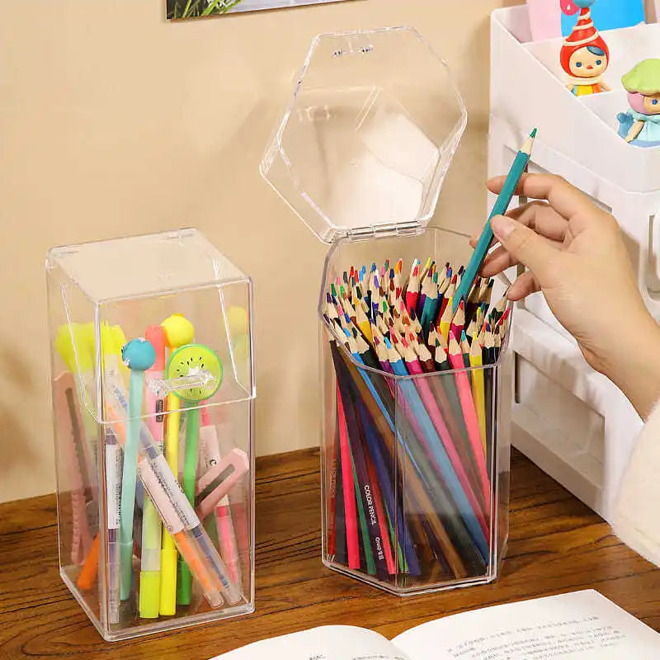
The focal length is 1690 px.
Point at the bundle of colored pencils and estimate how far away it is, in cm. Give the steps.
Location: (413, 422)
Edge pixels: (413, 264), (413, 583)
Size in pixels = 583 − 264 = 319 px
Real size ≈ 15.3 cm
Distance = focal length × real size ÷ size in pixels = 1690 × 15.3 ÷ 319 = 81.1 cm
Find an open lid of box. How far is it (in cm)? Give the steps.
Location: (367, 134)
Edge pixels: (322, 240), (410, 29)
Size in pixels = √((410 − 322)² + (240 − 29)²) = 229 px
Real size ≈ 11.9 cm
Distance = focal length × real size ÷ size in pixels = 1690 × 11.9 ÷ 229 = 87.8 cm
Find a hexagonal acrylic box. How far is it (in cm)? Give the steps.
Location: (372, 411)
Edge pixels: (355, 35), (426, 588)
Size in pixels = √((426 − 355)² + (588 − 35)²) = 558 px
Real size ≈ 27.4 cm
Distance = focal length × real size ÷ size in pixels = 1690 × 27.4 ÷ 558 = 83.0 cm
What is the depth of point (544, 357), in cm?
90.2
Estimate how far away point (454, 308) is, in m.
0.809
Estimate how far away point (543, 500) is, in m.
0.899
